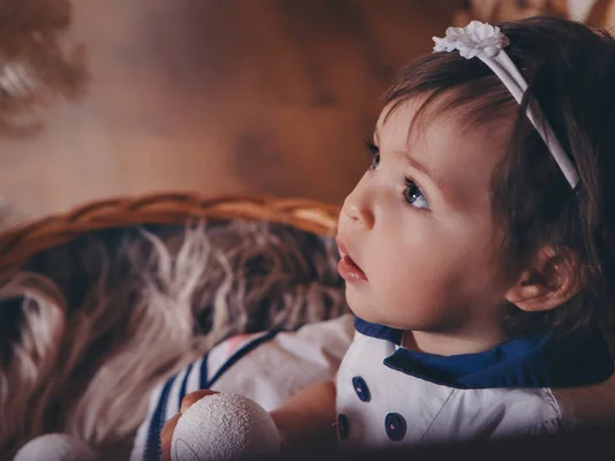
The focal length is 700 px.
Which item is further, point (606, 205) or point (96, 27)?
point (96, 27)

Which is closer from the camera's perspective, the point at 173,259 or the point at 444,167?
the point at 444,167

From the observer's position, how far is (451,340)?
0.58 metres

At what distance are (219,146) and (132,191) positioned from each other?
0.70 ft

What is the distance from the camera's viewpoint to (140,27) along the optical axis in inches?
66.1

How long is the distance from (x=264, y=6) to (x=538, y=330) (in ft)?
4.45

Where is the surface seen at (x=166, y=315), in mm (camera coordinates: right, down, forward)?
(-184, 111, 909)

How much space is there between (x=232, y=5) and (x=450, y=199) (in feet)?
4.49

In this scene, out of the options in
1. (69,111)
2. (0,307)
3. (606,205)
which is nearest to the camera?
(606,205)

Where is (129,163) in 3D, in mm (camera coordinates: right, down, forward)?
(-391, -149, 1527)

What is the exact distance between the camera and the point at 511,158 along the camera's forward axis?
0.48 meters

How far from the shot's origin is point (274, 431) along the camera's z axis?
0.57 metres

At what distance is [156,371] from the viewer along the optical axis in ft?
2.83

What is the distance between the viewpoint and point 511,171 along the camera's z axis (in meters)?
0.48

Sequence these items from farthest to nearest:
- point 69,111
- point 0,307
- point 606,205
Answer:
point 69,111 → point 0,307 → point 606,205

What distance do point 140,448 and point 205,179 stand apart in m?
0.86

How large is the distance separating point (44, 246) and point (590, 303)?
2.15ft

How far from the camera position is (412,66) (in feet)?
1.89

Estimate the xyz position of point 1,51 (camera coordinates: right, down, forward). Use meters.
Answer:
(-0.34, -0.20, 0.77)

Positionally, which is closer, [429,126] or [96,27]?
[429,126]

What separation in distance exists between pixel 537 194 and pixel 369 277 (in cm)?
14

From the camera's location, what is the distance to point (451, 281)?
0.53m

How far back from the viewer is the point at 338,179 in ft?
4.71
